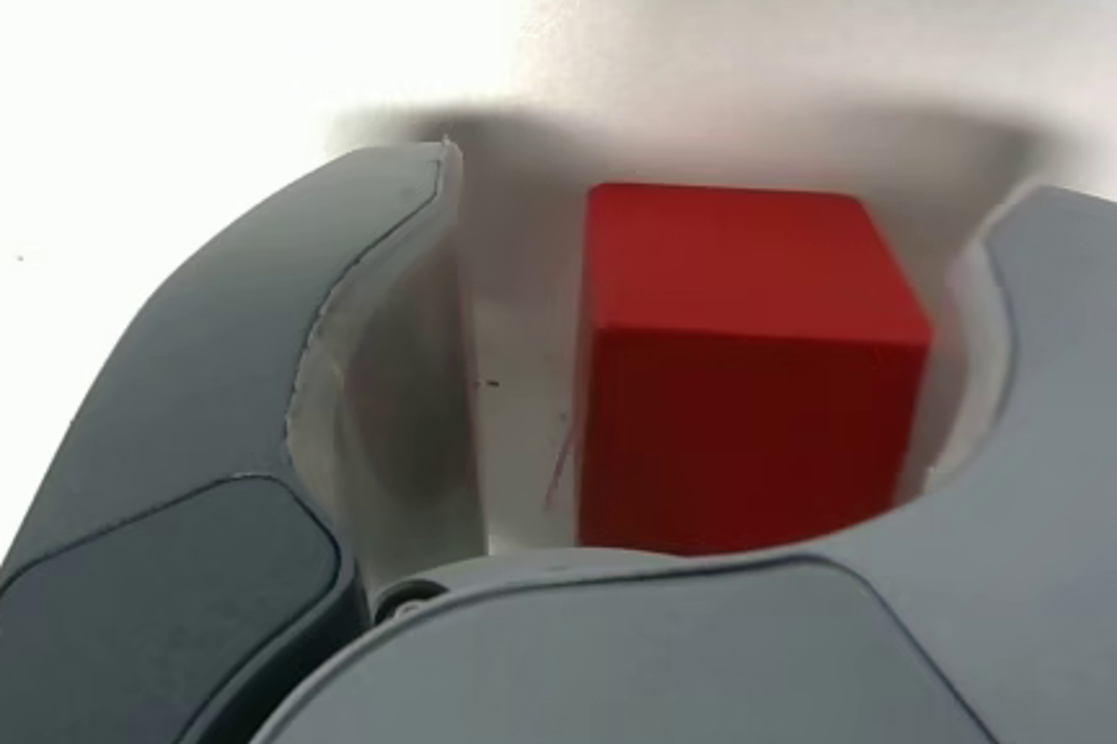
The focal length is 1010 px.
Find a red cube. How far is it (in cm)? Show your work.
Location: (748, 362)
Edges: (583, 366), (921, 378)
Size in the image = √((921 - 583)² + (378 - 366)²) = 338 px
Real size ≈ 3.8 cm
Depth = focal length × real size / size in the image = 1010 × 3.8 / 338 = 11.4 cm
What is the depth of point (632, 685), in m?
0.06
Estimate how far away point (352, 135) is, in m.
0.15
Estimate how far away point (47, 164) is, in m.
0.16
